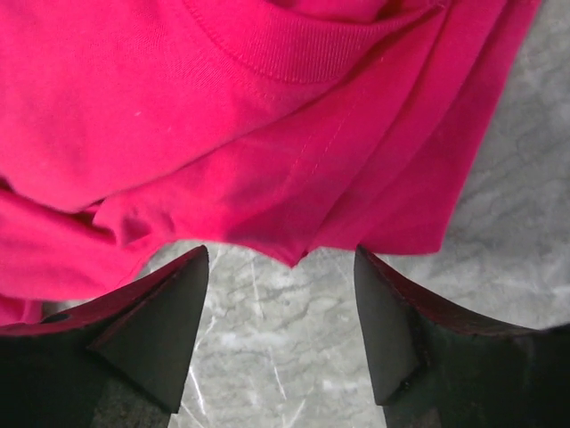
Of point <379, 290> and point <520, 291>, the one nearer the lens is point <379, 290>.
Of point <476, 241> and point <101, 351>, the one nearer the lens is point <101, 351>.
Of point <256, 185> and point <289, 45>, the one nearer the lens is point <289, 45>.
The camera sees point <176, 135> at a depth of 13 cm.
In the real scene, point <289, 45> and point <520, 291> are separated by 13 cm, point to point.
